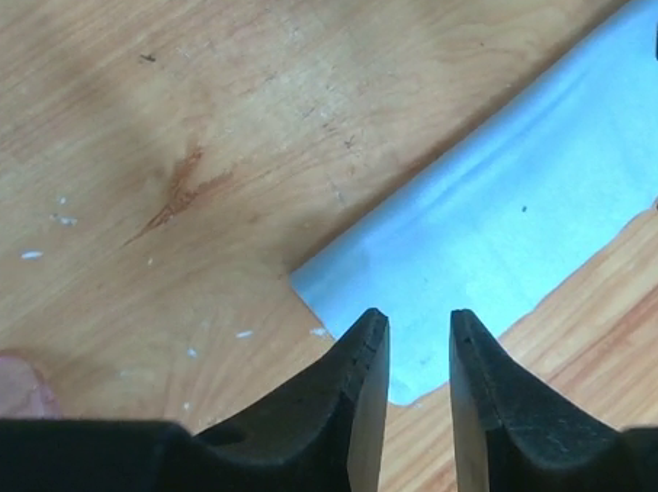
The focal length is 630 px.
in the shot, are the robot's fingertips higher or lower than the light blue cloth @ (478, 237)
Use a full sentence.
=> In the shot, the robot's fingertips appear lower than the light blue cloth @ (478, 237).
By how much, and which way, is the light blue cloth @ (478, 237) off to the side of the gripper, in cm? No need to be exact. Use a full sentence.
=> The sideways correction needed to align the end effector with the light blue cloth @ (478, 237) is 2 cm right.
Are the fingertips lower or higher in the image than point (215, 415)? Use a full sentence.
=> In the image, the fingertips appear higher than point (215, 415).
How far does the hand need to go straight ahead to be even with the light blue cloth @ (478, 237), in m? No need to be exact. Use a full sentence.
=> Projected onto the approach axis, the distance from the fingertips to the light blue cloth @ (478, 237) comes to 0.04 m.
